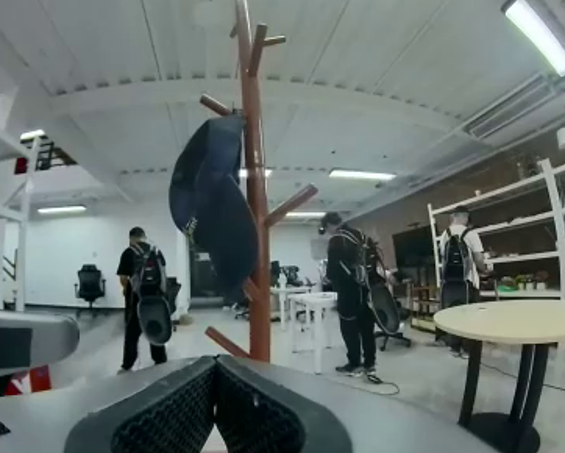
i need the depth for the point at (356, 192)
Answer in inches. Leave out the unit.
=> 188.1
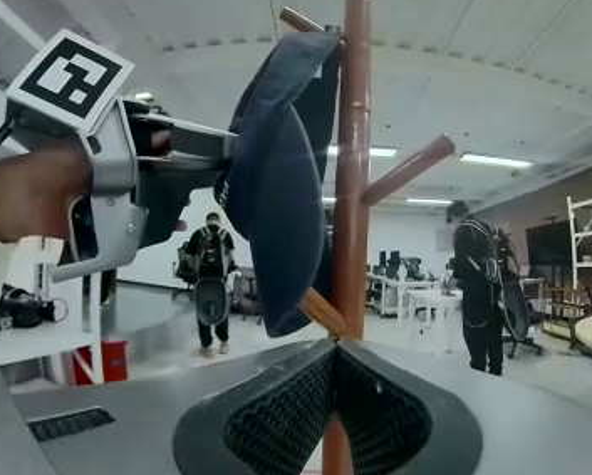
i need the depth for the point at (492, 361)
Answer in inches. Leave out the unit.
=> 60.6
